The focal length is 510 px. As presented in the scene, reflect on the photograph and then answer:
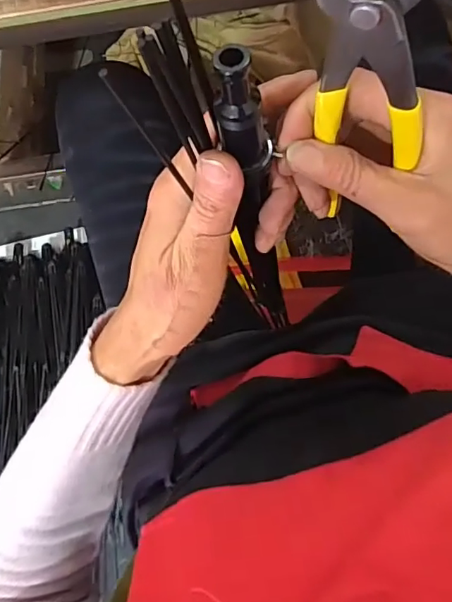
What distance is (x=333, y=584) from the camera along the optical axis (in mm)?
224

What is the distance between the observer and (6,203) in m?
1.13

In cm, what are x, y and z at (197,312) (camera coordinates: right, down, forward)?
(-1.4, 0.2, 24.7)

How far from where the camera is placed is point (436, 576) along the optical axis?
0.699 feet

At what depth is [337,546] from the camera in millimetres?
236

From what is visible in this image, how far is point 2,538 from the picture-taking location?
330 mm

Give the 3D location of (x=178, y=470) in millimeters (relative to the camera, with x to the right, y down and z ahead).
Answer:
(-40, 131, 464)

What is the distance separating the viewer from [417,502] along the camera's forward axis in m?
0.24

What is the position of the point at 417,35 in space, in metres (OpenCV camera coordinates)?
(0.156, -0.217, 0.377)

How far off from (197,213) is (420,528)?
15.4cm

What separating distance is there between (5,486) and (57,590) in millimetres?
75

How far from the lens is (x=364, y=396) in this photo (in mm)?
427

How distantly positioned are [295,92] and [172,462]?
1.122 feet

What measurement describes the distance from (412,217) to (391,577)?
13.7 centimetres

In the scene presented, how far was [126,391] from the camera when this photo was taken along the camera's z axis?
28.0 cm

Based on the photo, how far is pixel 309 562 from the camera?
0.23 m

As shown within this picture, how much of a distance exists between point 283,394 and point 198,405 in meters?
0.07
